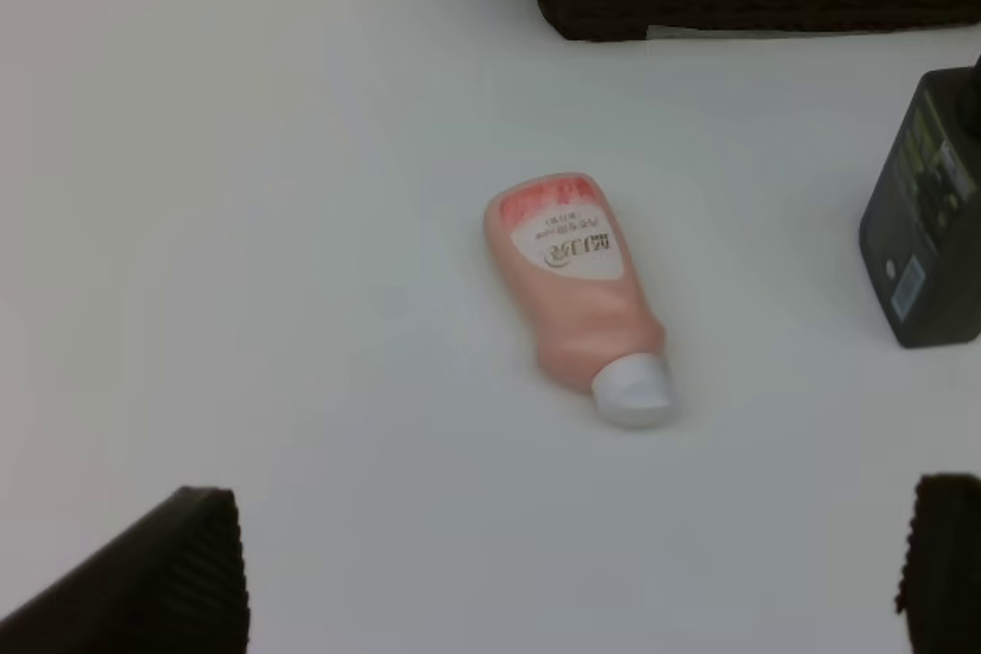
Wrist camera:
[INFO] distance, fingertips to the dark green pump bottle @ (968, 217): 10.8 inches
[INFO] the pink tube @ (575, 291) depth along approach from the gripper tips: 10.3 inches
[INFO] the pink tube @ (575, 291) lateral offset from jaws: right 0.4 inches
